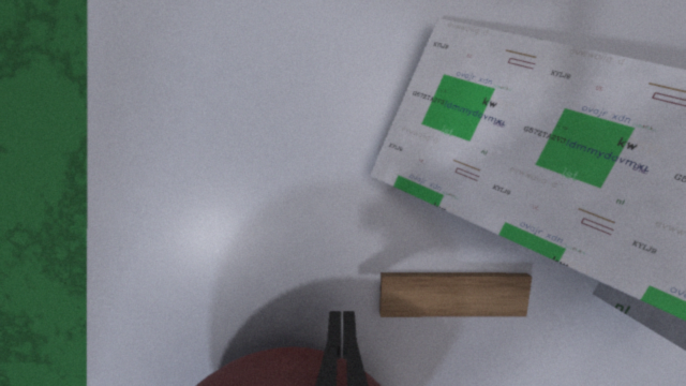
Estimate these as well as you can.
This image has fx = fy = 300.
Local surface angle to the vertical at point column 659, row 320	0°
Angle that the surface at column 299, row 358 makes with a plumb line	15°
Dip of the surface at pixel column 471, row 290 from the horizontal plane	0°
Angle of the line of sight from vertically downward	11°
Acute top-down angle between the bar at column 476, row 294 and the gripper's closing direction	1°
